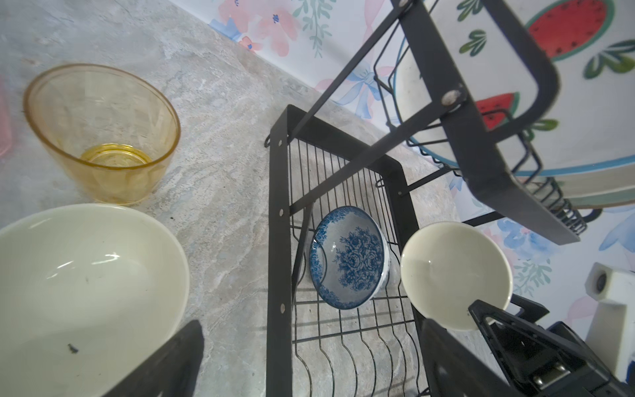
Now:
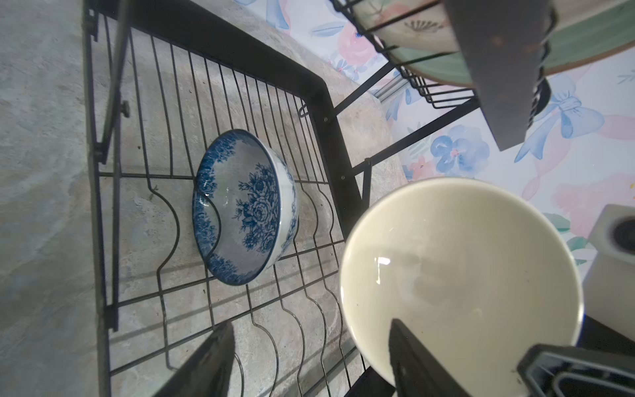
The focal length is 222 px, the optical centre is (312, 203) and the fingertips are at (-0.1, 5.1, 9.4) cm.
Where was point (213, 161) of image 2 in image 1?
[328, 221]
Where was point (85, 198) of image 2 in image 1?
[259, 235]
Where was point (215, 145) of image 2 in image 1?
[334, 212]
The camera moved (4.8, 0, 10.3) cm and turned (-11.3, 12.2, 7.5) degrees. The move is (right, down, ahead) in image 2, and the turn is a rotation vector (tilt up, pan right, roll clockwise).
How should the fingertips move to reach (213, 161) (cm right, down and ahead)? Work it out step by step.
In image 1: (328, 221)
Lens distortion: small
Corrected for the turn = (328, 221) rotated by (11.3, -12.2, -7.5) degrees = (280, 178)
Parallax in x = 280 − 213 = 67 px
Pixels from centre = 280 − 312 = -32 px
Depth = (focal length × move right − pixels from centre × move ahead) ÷ parallax = (222 × 4.8 − (-32) × 10.3) ÷ 67 = (1065.6 − (-329.6)) ÷ 67 = 1395.2 ÷ 67 = 20.8 cm
Right of the camera ≈ -9.3 cm
Down from the camera ≈ -3.7 cm
Offset = (right, down, depth) − fingertips = (-9.3, -3.7, 20.8) − (-0.1, 5.1, 9.4) = (-9.2, -8.8, 11.4) cm
Is that point where the fingertips would close? no
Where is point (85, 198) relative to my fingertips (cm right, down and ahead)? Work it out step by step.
In image 1: (259, 235)
Lens distortion: small
Corrected for the turn = (259, 235) rotated by (11.3, -12.2, -7.5) degrees = (209, 202)
Parallax in x = 209 − 85 = 124 px
Pixels from centre = 209 − 312 = -103 px
Depth = (focal length × move right − pixels from centre × move ahead) ÷ parallax = (222 × 4.8 − (-103) × 10.3) ÷ 124 = (1065.6 − (-1060.9)) ÷ 124 = 2126.5 ÷ 124 = 17.1 cm
Right of the camera = (x − centre x) × depth ÷ focal length = (85 − 312) × 17.1 ÷ 222 = -17.5 cm
Down from the camera = (y − centre y) × depth ÷ focal length = (198 − 203) × 17.1 ÷ 222 = -0.4 cm
Offset = (right, down, depth) − fingertips = (-17.5, -0.4, 17.1) − (-0.1, 5.1, 9.4) = (-17.4, -5.5, 7.7) cm
Is that point where the fingertips would close? no
